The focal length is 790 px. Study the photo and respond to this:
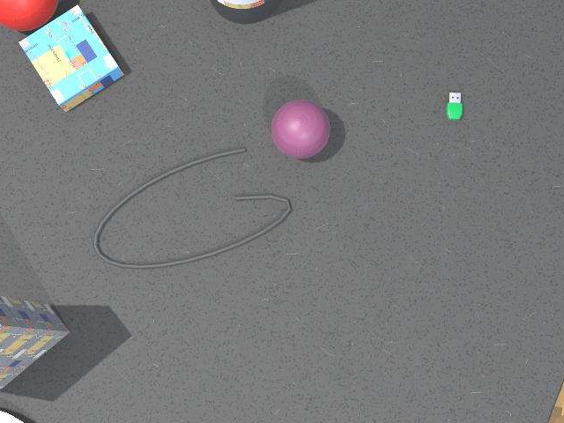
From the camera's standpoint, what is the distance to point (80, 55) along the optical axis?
858 mm

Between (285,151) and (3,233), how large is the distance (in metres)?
0.323

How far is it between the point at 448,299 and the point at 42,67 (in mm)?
505

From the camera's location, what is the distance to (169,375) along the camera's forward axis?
2.690ft

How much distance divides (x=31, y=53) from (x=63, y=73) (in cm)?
4.4

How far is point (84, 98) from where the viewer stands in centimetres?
87.2

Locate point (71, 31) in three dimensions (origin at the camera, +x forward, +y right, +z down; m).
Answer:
(0.864, -0.232, -0.199)

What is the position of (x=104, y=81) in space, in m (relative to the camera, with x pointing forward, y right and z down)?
(0.866, -0.197, -0.144)

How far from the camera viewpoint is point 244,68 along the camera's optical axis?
2.879 feet

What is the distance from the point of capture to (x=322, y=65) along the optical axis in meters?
0.875

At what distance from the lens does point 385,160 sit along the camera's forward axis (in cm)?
85.3

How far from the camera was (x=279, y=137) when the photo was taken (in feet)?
2.660

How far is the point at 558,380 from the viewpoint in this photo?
2.642ft
